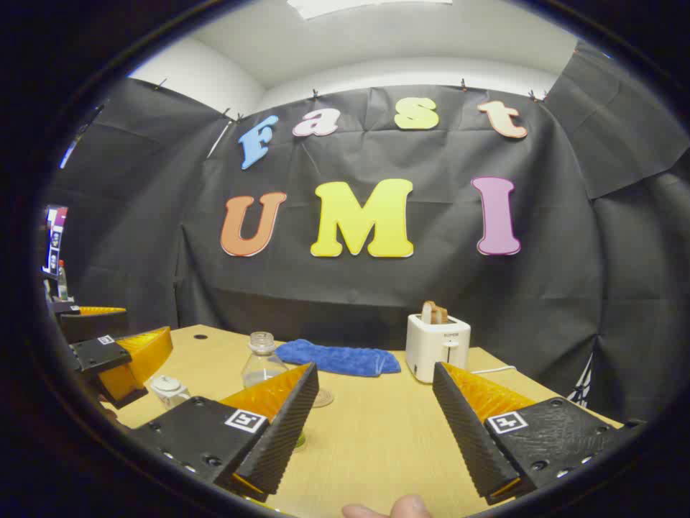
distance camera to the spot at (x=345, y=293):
76.4cm
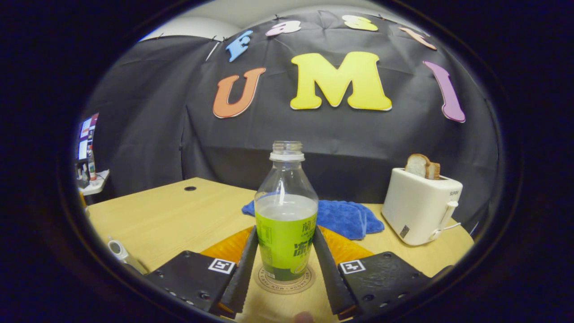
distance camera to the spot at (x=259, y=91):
56.0cm
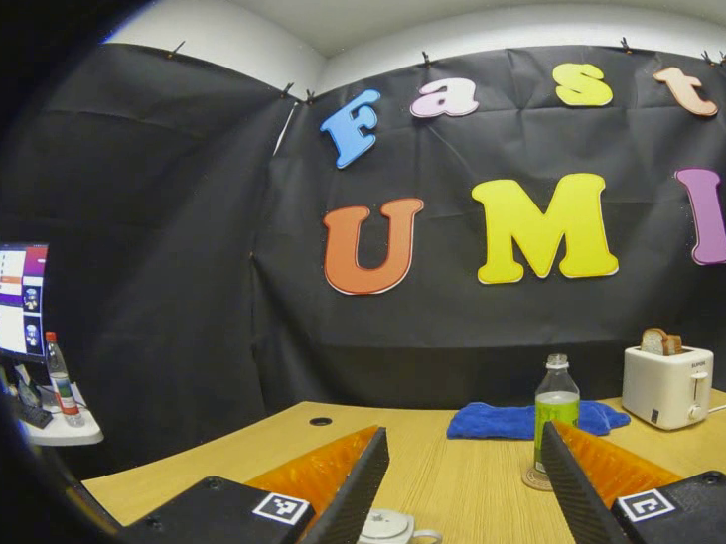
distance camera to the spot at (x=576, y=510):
5.7cm
